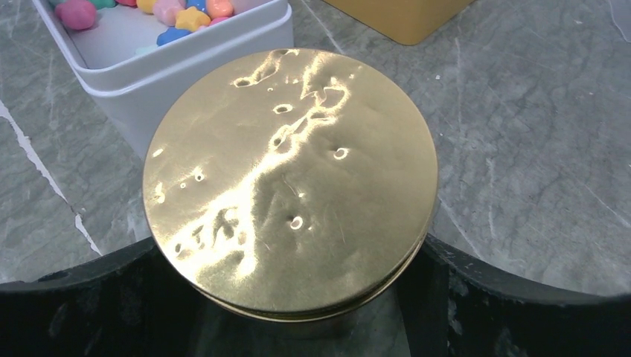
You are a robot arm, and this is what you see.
> Any idea how wide the gold lid is in m?
Maybe 0.08 m.
